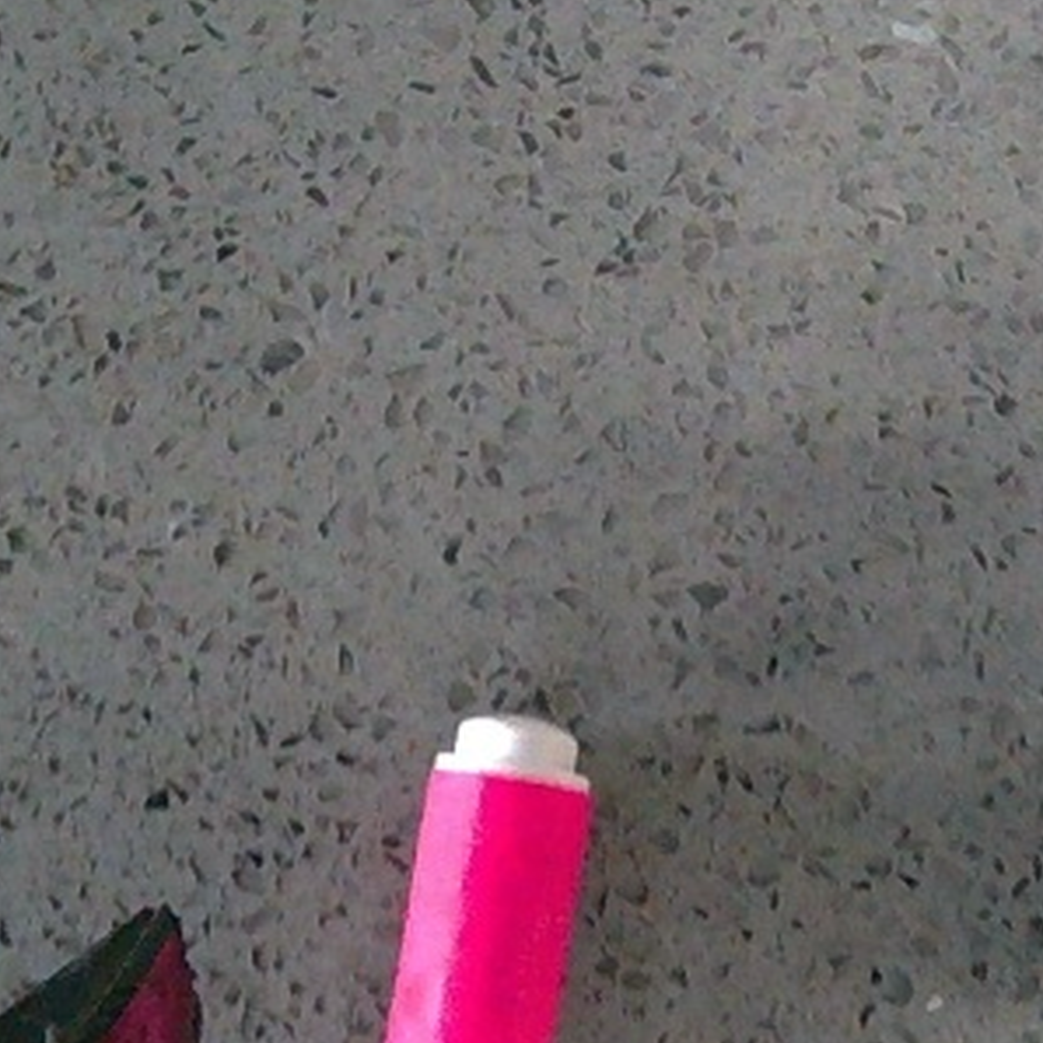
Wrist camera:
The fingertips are 40 millimetres off the floor.
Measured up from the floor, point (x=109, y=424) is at 0 millimetres.
